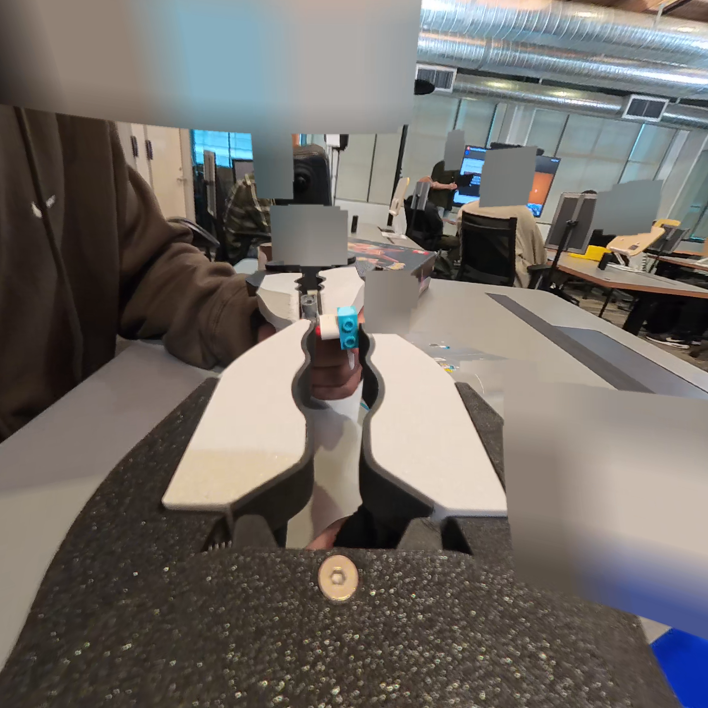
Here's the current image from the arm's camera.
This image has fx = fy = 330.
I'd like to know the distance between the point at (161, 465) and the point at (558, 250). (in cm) 231.9 centimetres
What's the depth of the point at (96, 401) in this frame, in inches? 10.5 inches
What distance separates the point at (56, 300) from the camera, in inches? 9.8 inches
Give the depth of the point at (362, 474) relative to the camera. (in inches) 3.1 inches
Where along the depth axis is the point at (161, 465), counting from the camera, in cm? 6.9 centimetres
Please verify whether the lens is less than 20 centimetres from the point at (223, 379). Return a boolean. True
